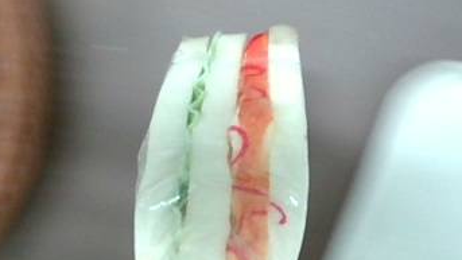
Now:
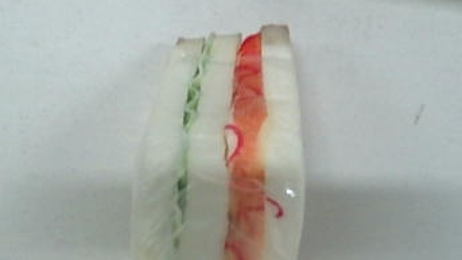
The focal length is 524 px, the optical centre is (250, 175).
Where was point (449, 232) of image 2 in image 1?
out of view
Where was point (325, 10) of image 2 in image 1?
out of view
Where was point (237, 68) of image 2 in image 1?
moved
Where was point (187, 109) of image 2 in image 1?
moved
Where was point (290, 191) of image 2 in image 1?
moved
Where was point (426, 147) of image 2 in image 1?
out of view
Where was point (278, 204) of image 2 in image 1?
moved
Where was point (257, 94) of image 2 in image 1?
moved
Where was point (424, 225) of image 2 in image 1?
out of view
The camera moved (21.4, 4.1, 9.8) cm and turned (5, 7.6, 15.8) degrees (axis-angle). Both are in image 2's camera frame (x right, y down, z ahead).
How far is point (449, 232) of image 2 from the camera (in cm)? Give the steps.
In image 1: out of view, so can't triangulate
Depth ~ 23.9 cm
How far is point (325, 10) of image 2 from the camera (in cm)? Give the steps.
In image 1: out of view, so can't triangulate
Depth ~ 22.0 cm
